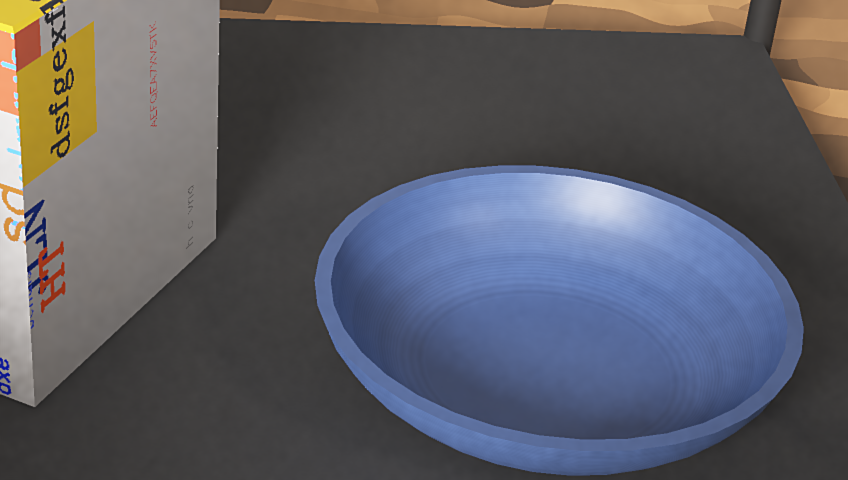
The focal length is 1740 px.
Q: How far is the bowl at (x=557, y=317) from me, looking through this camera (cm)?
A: 35.2 centimeters
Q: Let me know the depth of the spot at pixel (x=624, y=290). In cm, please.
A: 35.9 centimeters
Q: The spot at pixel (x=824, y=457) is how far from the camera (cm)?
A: 32.8 centimeters
